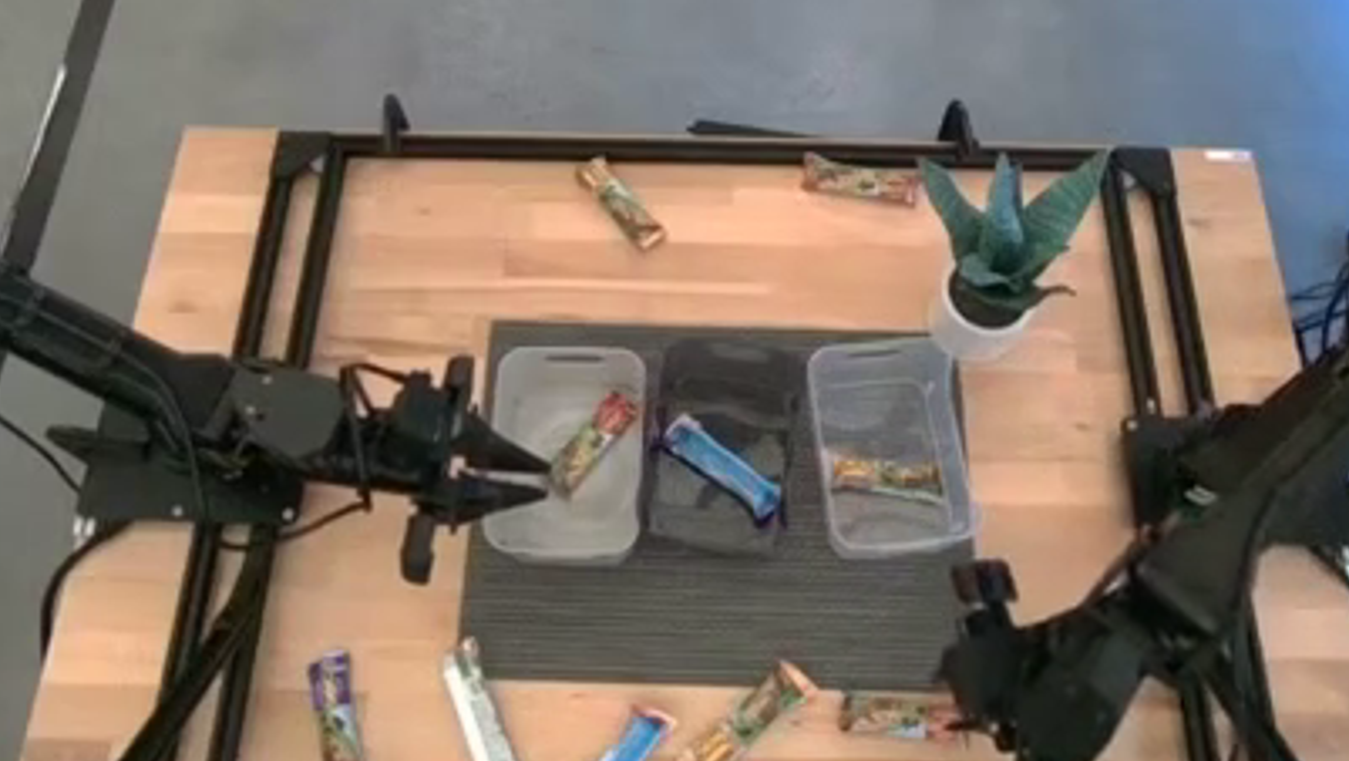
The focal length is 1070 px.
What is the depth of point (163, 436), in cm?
89.9
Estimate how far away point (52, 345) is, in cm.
76.0
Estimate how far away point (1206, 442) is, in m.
0.90
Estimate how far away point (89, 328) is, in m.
0.77
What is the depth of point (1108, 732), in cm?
68.3
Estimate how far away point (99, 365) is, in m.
0.77
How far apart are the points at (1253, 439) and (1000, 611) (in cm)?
25.4
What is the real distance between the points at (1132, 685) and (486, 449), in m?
0.50
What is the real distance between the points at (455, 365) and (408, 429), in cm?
10.9
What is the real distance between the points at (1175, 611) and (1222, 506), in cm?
7.5
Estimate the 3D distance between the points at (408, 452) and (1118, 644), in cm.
51.0
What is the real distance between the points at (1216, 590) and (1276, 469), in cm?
8.8
